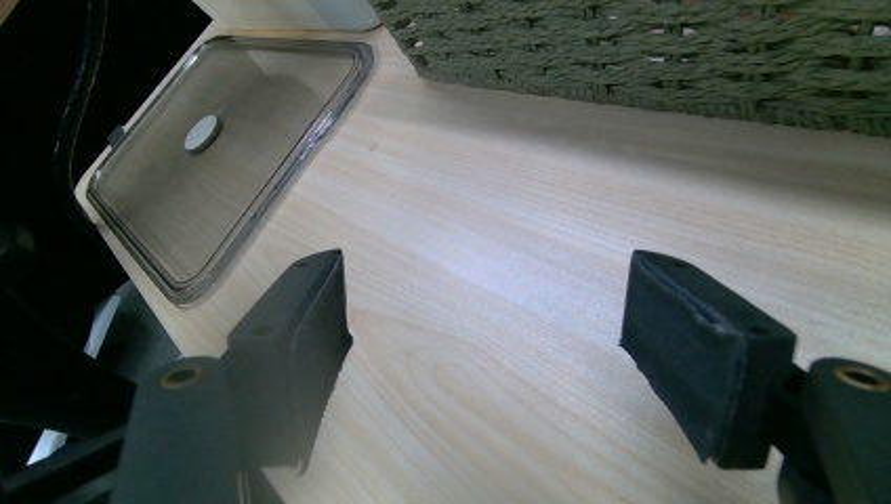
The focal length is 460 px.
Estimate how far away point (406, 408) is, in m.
0.164
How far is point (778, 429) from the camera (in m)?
0.068
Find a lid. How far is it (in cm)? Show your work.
Position in the image: (188, 183)
Opposite edges: (133, 252), (304, 42)
Apparent size = √((304 − 133)² + (252 − 42)²) = 271 px
True size ≈ 20.3 cm
Depth = focal length × true size ÷ apparent size = 460 × 20.3 ÷ 271 = 34.5 cm
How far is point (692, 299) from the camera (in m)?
0.077
